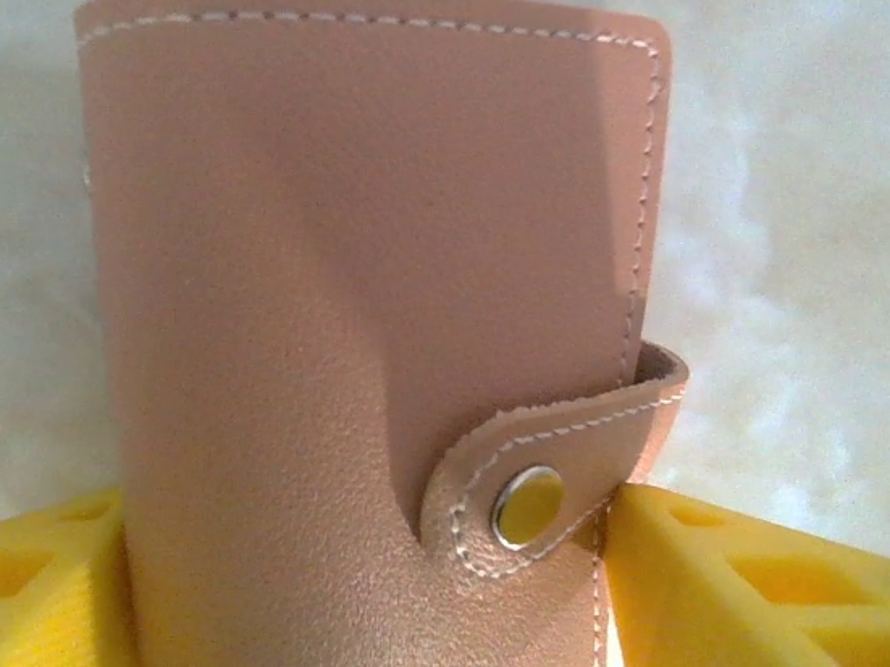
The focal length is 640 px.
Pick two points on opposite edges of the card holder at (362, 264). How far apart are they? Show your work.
Actual span ≈ 6.4 cm
Edge pixels: (106, 337), (644, 310)
Span in the image = sqrt((644 - 106)^2 + (337 - 310)^2) = 539 px
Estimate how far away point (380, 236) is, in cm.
6.2
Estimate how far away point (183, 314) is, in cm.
6.0
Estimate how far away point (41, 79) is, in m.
0.081
